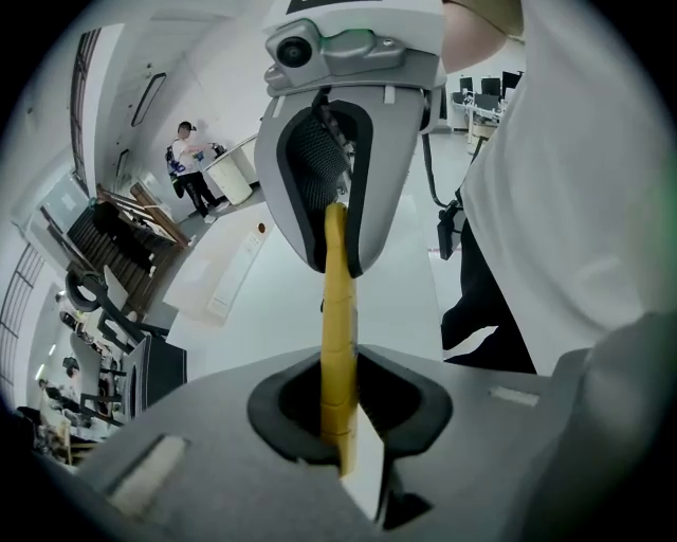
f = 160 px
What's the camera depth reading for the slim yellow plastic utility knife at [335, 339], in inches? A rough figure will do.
3 inches
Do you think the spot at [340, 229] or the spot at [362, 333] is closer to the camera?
the spot at [340, 229]
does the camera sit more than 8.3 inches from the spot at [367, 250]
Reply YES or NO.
NO
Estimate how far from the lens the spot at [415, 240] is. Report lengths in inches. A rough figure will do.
10 inches
